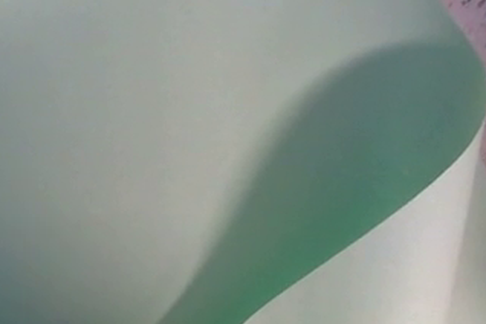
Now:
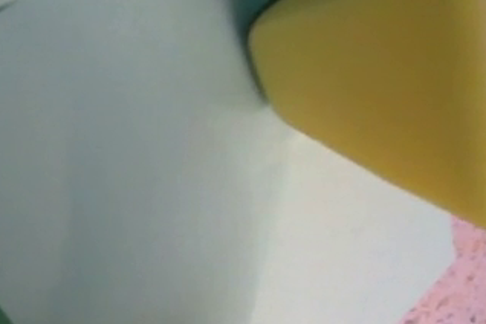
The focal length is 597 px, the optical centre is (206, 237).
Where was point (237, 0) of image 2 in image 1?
moved
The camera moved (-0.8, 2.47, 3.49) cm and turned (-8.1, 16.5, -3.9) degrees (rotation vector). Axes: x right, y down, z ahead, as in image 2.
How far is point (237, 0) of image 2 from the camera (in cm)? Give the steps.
Match in image 1: it moved, so can't triangulate
Depth ≈ 8.2 cm
